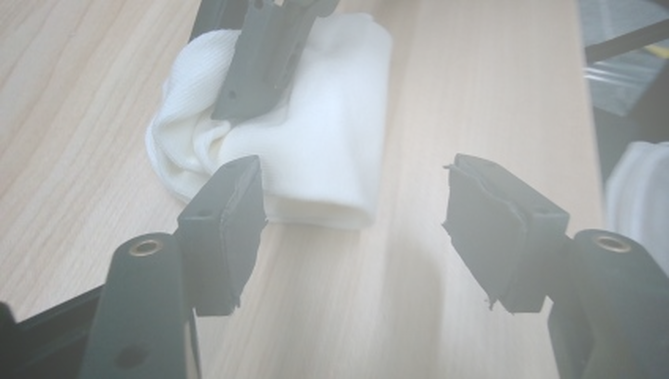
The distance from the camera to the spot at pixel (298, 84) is 100 mm.
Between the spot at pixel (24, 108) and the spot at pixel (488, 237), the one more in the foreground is the spot at pixel (488, 237).
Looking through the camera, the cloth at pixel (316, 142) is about 92 mm away.
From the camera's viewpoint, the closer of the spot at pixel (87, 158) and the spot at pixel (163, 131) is the spot at pixel (163, 131).
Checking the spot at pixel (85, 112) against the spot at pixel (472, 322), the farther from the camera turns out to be the spot at pixel (85, 112).
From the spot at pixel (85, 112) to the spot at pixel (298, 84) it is 95 mm.
